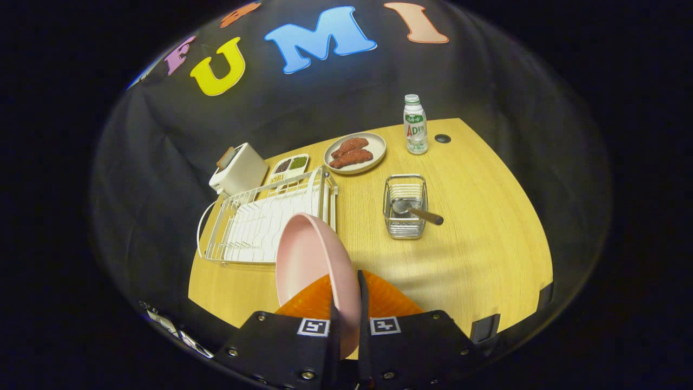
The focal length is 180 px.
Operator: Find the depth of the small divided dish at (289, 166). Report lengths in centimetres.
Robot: 61.0 cm.
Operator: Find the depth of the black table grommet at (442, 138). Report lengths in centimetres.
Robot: 50.0 cm.
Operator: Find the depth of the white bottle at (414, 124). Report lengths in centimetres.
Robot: 38.9 cm.
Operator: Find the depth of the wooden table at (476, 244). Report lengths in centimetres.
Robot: 26.2 cm.
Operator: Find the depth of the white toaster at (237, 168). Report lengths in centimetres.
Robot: 50.4 cm.
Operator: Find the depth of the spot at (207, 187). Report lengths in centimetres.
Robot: 86.0 cm.
